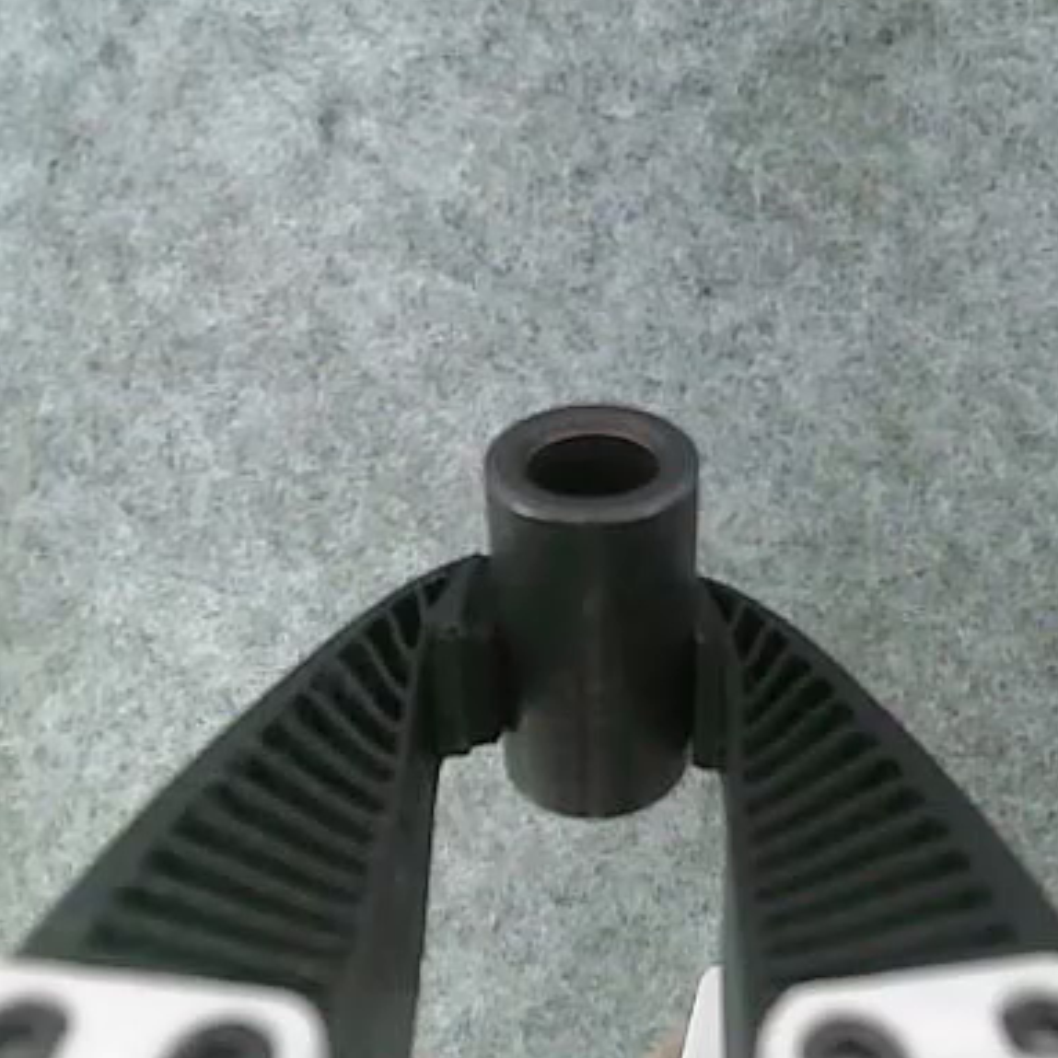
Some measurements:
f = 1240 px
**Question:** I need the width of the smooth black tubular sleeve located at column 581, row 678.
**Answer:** approximately 0.8 inches

